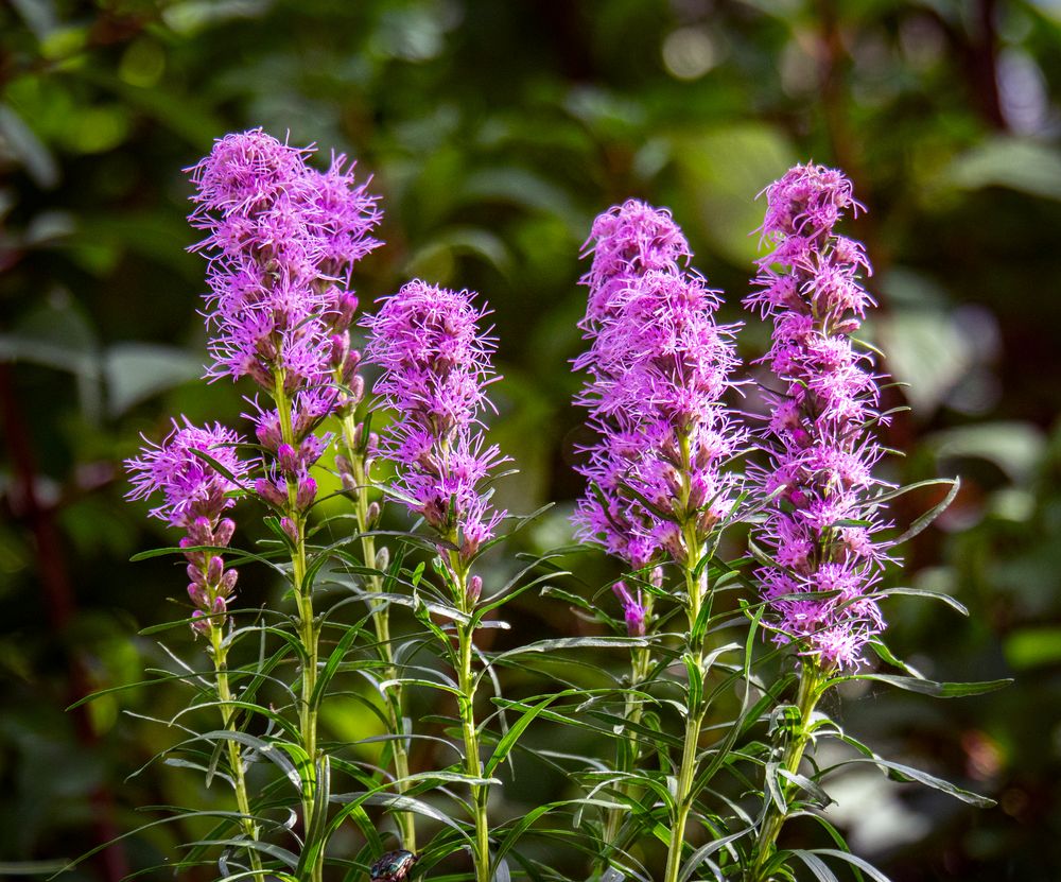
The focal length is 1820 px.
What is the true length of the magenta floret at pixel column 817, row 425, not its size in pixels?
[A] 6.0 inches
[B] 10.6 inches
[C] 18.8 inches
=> [A] 6.0 inches
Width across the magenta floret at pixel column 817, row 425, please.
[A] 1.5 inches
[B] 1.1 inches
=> [A] 1.5 inches
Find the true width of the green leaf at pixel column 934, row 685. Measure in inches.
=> 0.2 inches
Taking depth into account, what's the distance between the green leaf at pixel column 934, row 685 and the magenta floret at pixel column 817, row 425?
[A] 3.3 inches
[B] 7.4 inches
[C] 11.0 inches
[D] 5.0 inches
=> [A] 3.3 inches
